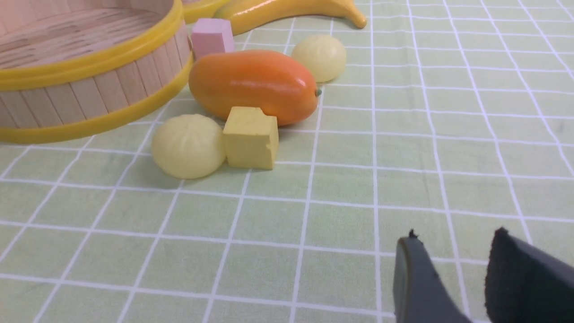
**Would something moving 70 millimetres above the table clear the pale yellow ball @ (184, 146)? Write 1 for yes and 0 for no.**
1

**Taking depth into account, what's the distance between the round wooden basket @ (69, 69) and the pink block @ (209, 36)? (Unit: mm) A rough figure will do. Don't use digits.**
One hundred thirty-seven millimetres

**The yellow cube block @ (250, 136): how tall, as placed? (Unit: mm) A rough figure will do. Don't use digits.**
Thirty-six millimetres

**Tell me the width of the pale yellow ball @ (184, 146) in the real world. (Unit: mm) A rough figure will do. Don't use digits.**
Fifty-two millimetres

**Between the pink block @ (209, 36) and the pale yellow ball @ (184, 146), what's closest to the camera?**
The pale yellow ball

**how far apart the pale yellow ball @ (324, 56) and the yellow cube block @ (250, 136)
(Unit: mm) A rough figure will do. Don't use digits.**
One hundred thirty-two millimetres

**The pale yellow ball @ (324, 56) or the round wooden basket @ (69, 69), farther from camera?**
The pale yellow ball

